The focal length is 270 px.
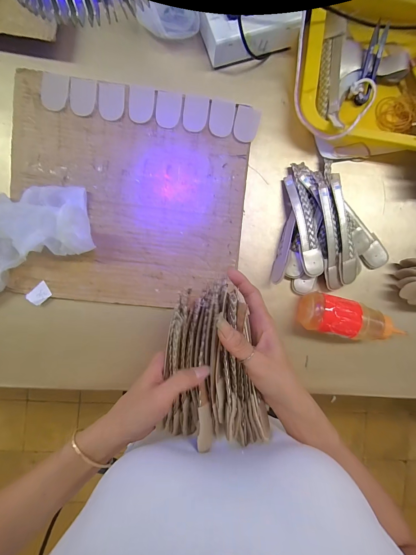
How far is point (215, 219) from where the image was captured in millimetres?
370

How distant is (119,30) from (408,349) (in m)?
0.599

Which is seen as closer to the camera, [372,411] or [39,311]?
[39,311]

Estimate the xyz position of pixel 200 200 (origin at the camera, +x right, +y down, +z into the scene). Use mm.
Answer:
(-10, -105, 367)

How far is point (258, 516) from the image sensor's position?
0.586 feet

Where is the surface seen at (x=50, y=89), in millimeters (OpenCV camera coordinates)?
(-202, -240, 346)

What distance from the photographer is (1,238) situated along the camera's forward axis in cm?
31.7

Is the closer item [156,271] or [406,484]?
[156,271]

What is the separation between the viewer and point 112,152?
0.356m

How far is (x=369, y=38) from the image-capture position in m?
0.367

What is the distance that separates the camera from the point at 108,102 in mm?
353

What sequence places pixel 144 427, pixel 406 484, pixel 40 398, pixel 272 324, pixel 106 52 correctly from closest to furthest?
pixel 144 427, pixel 272 324, pixel 106 52, pixel 40 398, pixel 406 484

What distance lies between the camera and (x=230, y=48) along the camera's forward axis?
1.131 ft

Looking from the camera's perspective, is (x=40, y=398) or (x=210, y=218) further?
(x=40, y=398)

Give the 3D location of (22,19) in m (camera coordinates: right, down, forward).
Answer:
(-0.222, -0.309, 0.324)

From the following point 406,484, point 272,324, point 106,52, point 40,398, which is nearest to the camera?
point 272,324

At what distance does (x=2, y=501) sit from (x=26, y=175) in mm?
357

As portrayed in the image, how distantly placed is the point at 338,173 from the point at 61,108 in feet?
1.254

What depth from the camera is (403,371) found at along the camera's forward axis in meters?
0.395

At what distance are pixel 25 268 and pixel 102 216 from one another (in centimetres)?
11.8

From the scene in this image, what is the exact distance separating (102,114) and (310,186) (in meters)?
0.290

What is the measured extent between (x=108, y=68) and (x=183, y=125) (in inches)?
4.83

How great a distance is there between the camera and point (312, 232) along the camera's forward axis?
1.186ft
